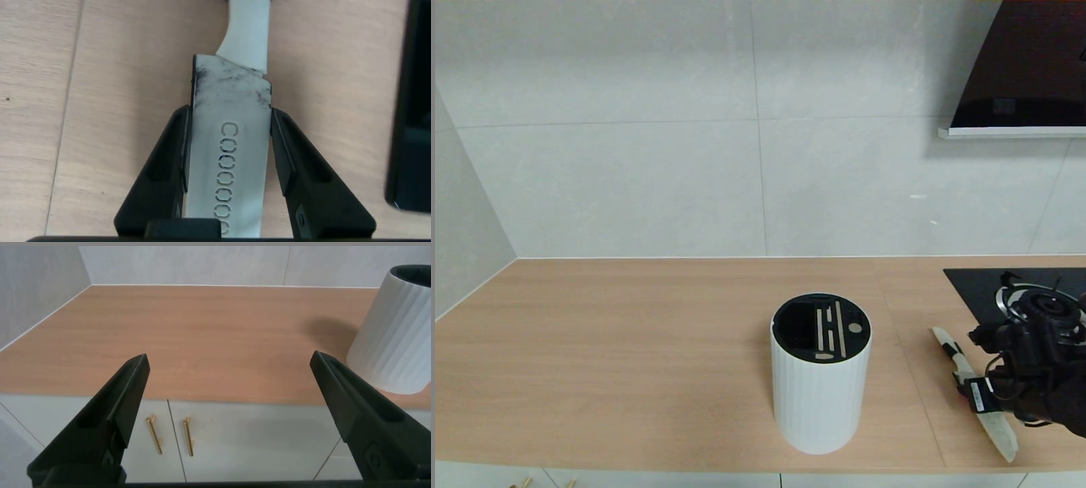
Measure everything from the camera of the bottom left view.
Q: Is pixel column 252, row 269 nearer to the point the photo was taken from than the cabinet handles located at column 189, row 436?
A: no
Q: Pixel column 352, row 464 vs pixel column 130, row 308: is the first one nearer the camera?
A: yes
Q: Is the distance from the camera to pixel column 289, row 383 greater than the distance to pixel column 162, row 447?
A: no
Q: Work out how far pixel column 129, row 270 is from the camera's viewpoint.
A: 34.3 inches
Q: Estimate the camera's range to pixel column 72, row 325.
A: 25.4 inches
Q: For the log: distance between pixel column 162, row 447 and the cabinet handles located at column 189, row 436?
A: 5.4 inches
